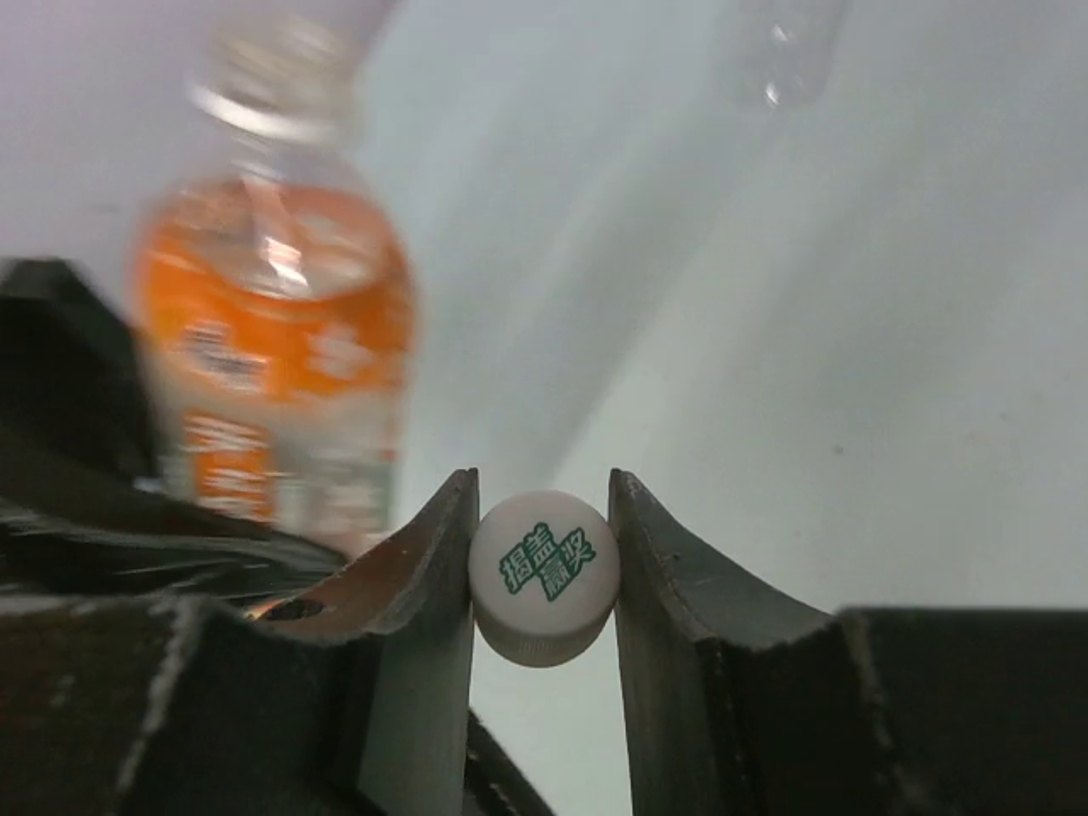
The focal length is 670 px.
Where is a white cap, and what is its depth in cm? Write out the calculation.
Position in the image: (546, 553)
Opposite edges: (544, 492), (544, 667)
Span in the image = 667 − 492 = 175 px
Real span ≈ 3.2 cm
Depth = focal length × real span ÷ span in the image = 670 × 3.2 ÷ 175 = 12.3 cm
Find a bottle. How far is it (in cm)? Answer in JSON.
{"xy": [277, 293], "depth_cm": 14.3}
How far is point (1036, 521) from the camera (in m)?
0.28
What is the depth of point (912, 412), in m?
0.32
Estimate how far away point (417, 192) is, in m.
0.56
